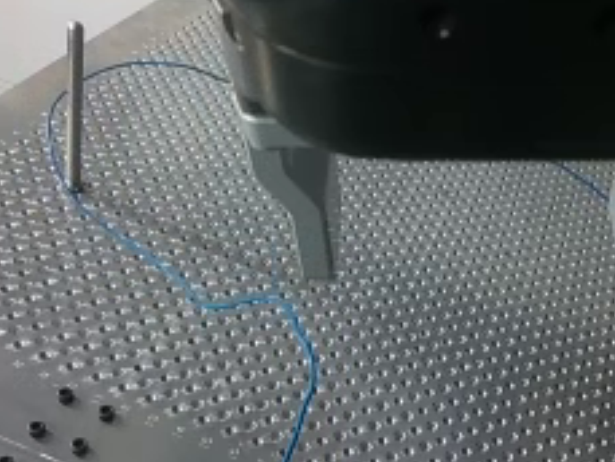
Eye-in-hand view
When the spot at <17, 157> and the spot at <157, 361> are compared by distance to the camera, the closer is the spot at <157, 361>.
The spot at <17, 337> and the spot at <350, 447> are 246 millimetres apart.
The spot at <106, 388> sits 587 millimetres from the camera.
Given the spot at <398, 165> and the spot at <17, 337>, the farther one from the lens is the spot at <398, 165>.
The z-distance from the camera to the spot at <350, 447> is 581 millimetres.
